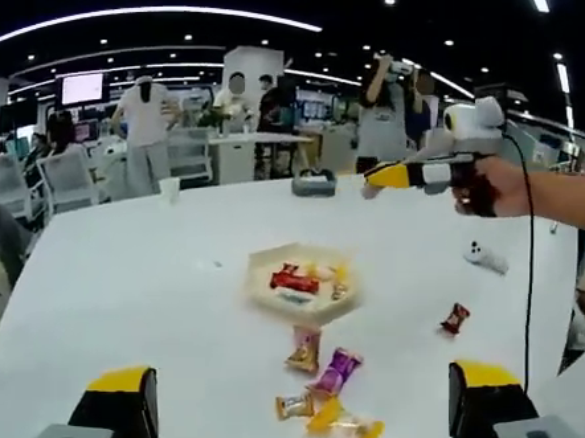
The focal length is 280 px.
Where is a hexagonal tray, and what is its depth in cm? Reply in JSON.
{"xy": [265, 262], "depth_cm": 53.7}
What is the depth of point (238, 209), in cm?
83.2
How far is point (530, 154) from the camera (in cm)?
404.5
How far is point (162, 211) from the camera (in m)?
0.795
